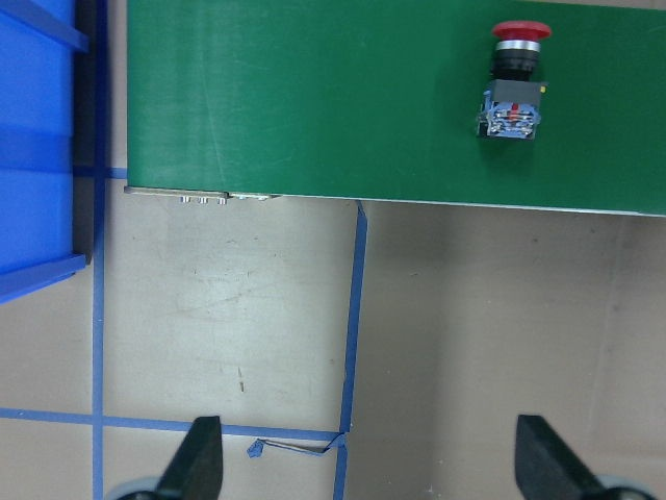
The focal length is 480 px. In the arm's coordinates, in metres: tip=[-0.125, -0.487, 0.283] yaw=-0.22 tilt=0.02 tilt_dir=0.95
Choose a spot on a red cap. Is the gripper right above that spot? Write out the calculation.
Red cap: pixel (510, 30)
Spot straight below the gripper: (348, 284)
Offset right in the picture: about 0.114 m
Offset up in the picture: about 0.191 m
Picture right, in the arm's axes = (cos(yaw), sin(yaw)) = (cos(-0.22), sin(-0.22)) = (0.976, -0.218)
Picture up, in the arm's axes = (-sin(yaw), cos(yaw)) = (0.218, 0.976)
Move = offset right * picture right + offset up * picture up = 0.114 * (0.976, -0.218) + 0.191 * (0.218, 0.976) = (0.153, 0.162) m
Goal = tip + move = (-0.125, -0.487) + (0.153, 0.162) = (0.028, -0.325) m
Length of the move = sqrt(0.153^2 + 0.162^2) = 0.223 m
Lined up (within 0.02 m)? 0.223 >= 0.02, so no
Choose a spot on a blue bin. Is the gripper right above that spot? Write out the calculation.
Blue bin: pixel (40, 39)
Spot straight below the gripper: (348, 284)
Offset right in the picture: about -0.229 m
Offset up in the picture: about 0.204 m
Picture right, in the arm's axes = (cos(yaw), sin(yaw)) = (cos(-0.22), sin(-0.22)) = (0.976, -0.218)
Picture up, in the arm's axes = (-sin(yaw), cos(yaw)) = (0.218, 0.976)
Move = offset right * picture right + offset up * picture up = -0.229 * (0.976, -0.218) + 0.204 * (0.218, 0.976) = (-0.179, 0.249) m
Goal = tip + move = (-0.125, -0.487) + (-0.179, 0.249) = (-0.304, -0.238) m
Length of the move = sqrt((-0.179)^2 + 0.249^2) = 0.307 m
Lined up (within 0.02 m)? 0.307 >= 0.02, so no
